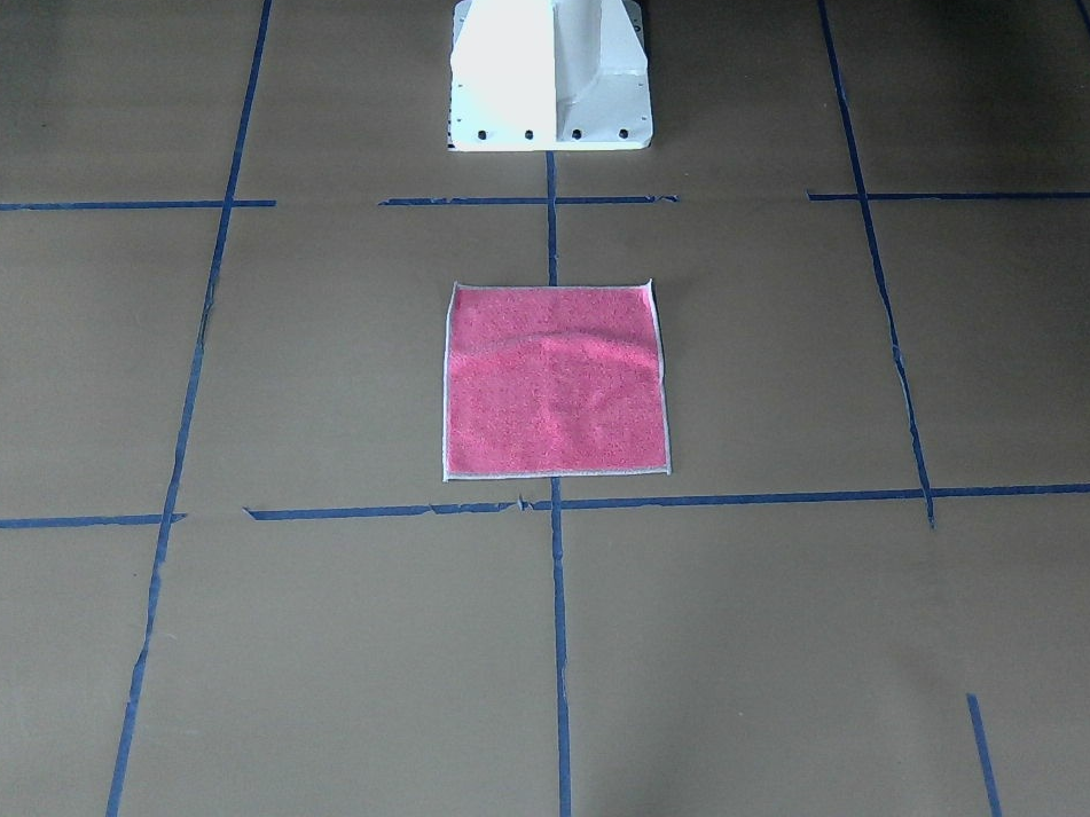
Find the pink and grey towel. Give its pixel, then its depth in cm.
(540, 380), 88.8 cm
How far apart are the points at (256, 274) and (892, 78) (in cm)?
89.0
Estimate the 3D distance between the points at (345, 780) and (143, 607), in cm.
26.6
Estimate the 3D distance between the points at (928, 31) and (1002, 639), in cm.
85.6
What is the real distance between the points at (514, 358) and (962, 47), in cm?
80.4
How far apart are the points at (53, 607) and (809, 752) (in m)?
0.746
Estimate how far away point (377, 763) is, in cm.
72.8
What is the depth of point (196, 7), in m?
1.110
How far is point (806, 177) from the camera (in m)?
1.028
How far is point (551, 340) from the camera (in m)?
0.902
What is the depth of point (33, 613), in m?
0.771
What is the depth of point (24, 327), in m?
0.890
